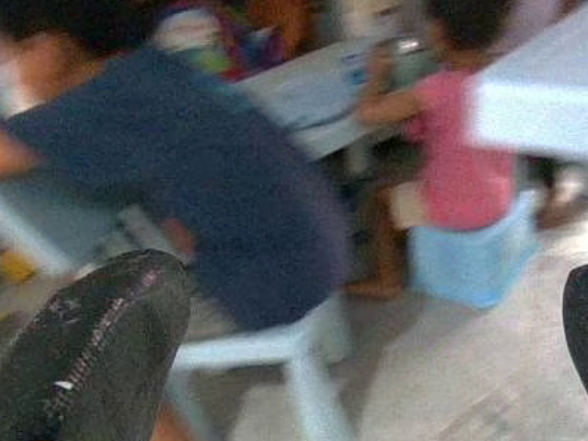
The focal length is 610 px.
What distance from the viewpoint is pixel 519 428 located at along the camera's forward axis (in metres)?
1.032

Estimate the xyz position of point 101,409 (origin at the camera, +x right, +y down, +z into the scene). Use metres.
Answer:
(-0.022, 0.021, 0.068)

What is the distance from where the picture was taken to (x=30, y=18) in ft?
2.867

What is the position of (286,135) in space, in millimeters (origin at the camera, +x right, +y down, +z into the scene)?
(-10, -133, 962)

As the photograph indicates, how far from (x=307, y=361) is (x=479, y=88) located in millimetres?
620

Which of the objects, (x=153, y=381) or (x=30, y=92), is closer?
(x=153, y=381)

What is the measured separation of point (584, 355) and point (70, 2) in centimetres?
92.7

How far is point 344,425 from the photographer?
1055 mm

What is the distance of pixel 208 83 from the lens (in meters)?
0.932

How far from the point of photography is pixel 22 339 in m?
0.069

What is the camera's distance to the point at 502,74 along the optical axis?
449 mm

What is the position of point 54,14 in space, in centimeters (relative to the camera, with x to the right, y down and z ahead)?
(-33.3, -28.7, 87.7)

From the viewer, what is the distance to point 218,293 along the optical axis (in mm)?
894

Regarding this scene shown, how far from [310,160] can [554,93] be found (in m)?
0.598

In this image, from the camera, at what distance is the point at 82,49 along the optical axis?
35.54 inches

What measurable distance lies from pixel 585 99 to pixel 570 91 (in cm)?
1.3

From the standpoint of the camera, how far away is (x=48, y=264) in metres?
0.885

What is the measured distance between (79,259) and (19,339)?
87.5 centimetres
